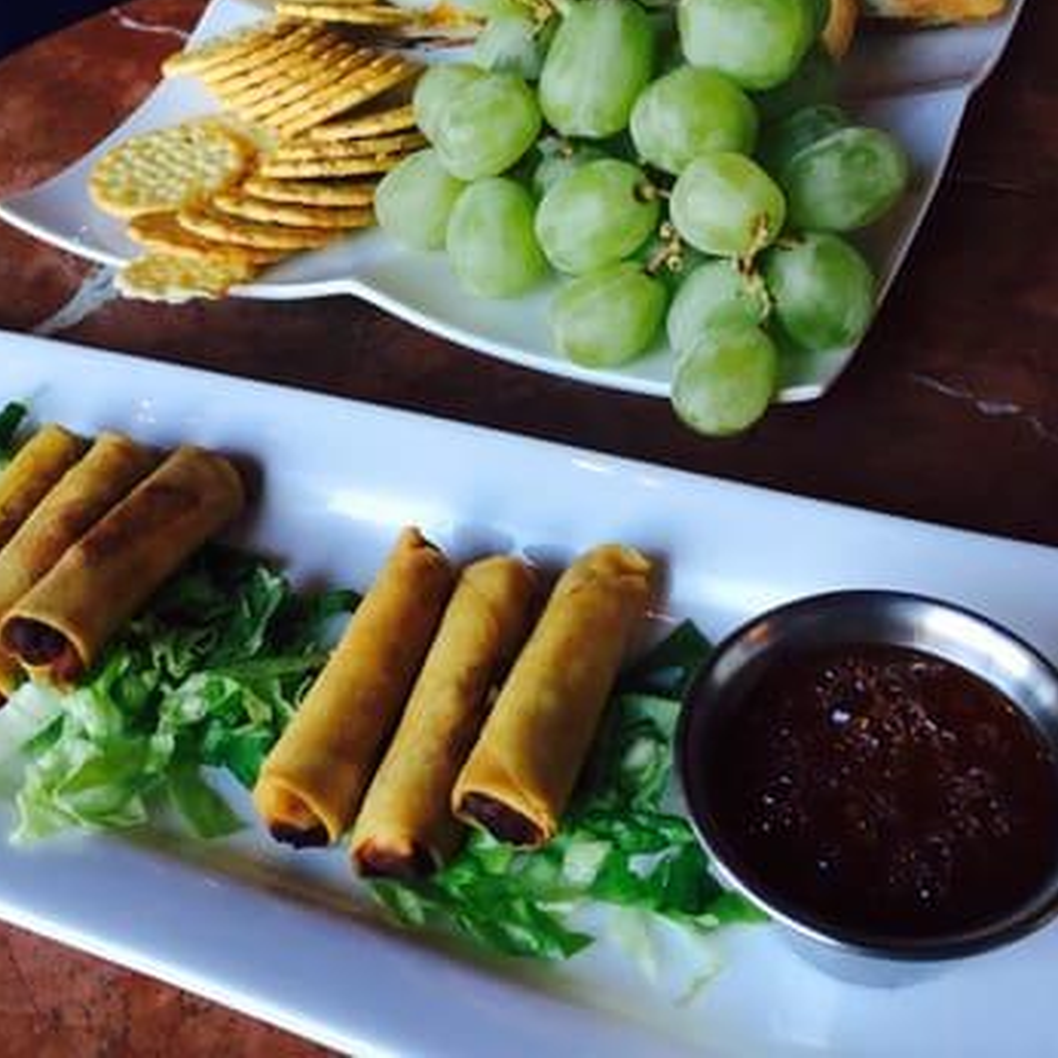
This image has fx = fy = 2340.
<question>what is distance between the golden fried roll at x=444, y=723 and the silver metal ramekin at x=946, y=646</question>
<answer>3.5 in.</answer>
<question>Of the round cracker at x=169, y=166 and the golden fried roll at x=444, y=723, which sits deeper in the scene?</question>
<answer>The round cracker.</answer>
<question>Find the difference in distance from the camera, the point at x=784, y=25 versus the silver metal ramekin at x=946, y=646.</question>
<answer>2.9 in.</answer>
<question>What's the straight distance from the point at x=313, y=356 over to the round cracker at x=169, y=166?</question>
<answer>2.9 in.</answer>
<question>camera to the point at x=845, y=545 distance pls</question>
<answer>16.9 in.</answer>
<question>What is the distance between the point at x=784, y=25 and the point at x=793, y=469, measured point to point?</question>
<answer>3.5 in.</answer>
<question>I want to know how far the point at x=313, y=356 is from the camera.</question>
<answer>20.3 in.</answer>
<question>How far away does the point at x=793, y=469 sit from the point where this was shot?</question>
<answer>18.4 in.</answer>
